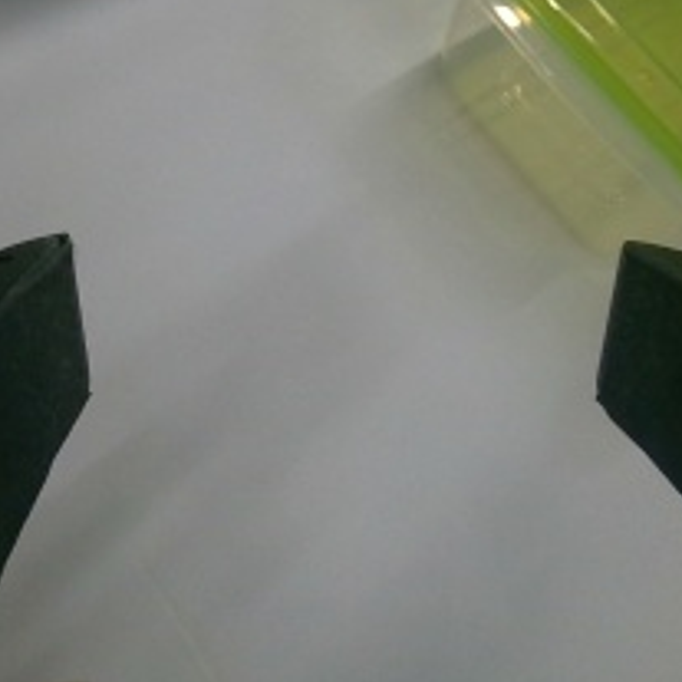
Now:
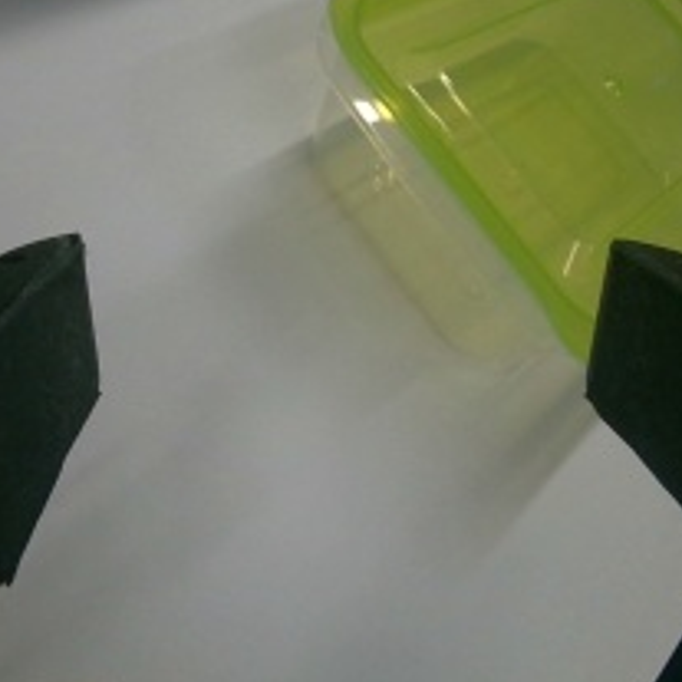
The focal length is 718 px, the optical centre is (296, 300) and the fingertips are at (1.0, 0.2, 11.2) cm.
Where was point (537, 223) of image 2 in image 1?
[681, 114]
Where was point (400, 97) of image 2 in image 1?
[539, 0]
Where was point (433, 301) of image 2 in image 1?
[567, 208]
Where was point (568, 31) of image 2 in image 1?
out of view
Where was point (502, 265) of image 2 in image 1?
[651, 153]
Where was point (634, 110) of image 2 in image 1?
out of view
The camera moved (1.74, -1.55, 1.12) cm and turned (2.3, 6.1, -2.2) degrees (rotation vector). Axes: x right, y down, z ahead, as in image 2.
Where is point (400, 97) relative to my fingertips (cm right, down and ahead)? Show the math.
In image 1: (539, 0)
Lens distortion: small
With the camera's turn undone = (539, 0) rotated by (-2.3, -6.1, 2.2) degrees = (464, 49)
Parallax in x = 464 - 400 = 64 px
Pixels from centre = 464 - 296 = 168 px
Depth = (focal length × move right - pixels from centre × move ahead) / parallax = (718 × 1.74 - 168 × 1.12) / 64 = (1249.32 - 188.16) / 64 = 1061.16 / 64 = 16.6 cm
Right of the camera = (x - centre x) × depth / focal length = (400 - 296) × 16.6 / 718 = 2.4 cm
Down from the camera = (y - centre y) × depth / focal length = (97 - 300) × 16.6 / 718 = -4.7 cm
Offset = (right, down, depth) - fingertips = (2.4, -4.7, 16.6) - (1.0, 0.2, 11.2) = (1.4, -4.9, 5.4) cm
Between the fingers? no
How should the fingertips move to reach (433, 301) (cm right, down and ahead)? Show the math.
In image 1: (567, 208)
Lens distortion: small
With the camera's turn undone = (567, 208) rotated by (-2.3, -6.1, 2.2) degrees = (484, 248)
Parallax in y = 248 - 301 = -53 px
Pixels from centre = 248 - 300 = -52 px
Depth = (focal length × move down - pixels from centre × move ahead) / parallax = (718 × (-1.55) - (-52) × 1.12) / (-53) = (-1112.9 - (-58.24)) / (-53) = -1054.66 / (-53) = 19.9 cm
Right of the camera = (x - centre x) × depth / focal length = (433 - 296) × 19.9 / 718 = 3.8 cm
Down from the camera = (y - centre y) × depth / focal length = (301 - 300) × 19.9 / 718 = 0.0 cm
Offset = (right, down, depth) - fingertips = (3.8, 0.0, 19.9) - (1.0, 0.2, 11.2) = (2.8, -0.2, 8.7) cm
Between the fingers? no
